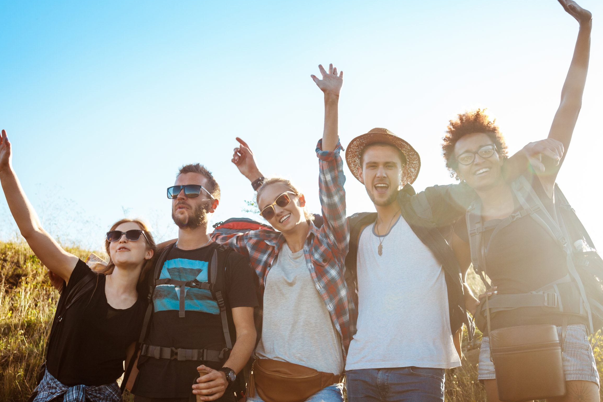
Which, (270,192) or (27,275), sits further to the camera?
(27,275)

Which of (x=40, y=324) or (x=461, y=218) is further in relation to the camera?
(x=40, y=324)

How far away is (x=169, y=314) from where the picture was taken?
3.24 m

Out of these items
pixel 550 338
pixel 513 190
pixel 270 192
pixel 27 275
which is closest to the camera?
pixel 550 338

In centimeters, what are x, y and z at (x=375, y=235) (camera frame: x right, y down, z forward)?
(59, 28, 331)

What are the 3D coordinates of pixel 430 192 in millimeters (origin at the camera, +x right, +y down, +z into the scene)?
(1051, -67, 3377)

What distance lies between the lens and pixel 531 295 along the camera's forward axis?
2.53m

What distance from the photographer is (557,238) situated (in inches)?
101

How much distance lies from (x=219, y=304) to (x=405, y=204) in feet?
5.52

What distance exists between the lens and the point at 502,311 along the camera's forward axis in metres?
2.70

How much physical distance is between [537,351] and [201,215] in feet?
8.84

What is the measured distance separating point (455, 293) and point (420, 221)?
58 centimetres

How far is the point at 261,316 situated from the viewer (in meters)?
3.39

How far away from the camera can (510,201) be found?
2.98 m

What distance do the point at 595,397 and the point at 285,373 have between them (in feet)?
6.29

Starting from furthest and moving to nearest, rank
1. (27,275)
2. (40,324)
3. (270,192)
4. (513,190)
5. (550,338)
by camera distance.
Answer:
(27,275) → (40,324) → (270,192) → (513,190) → (550,338)

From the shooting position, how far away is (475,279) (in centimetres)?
833

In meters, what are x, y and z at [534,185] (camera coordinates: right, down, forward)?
(1.58, -0.11, 2.81)

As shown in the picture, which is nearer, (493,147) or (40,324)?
(493,147)

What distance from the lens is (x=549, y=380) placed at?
2.37 m

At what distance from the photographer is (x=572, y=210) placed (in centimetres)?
280

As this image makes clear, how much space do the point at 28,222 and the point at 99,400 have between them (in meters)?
1.50

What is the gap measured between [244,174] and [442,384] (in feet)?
8.89
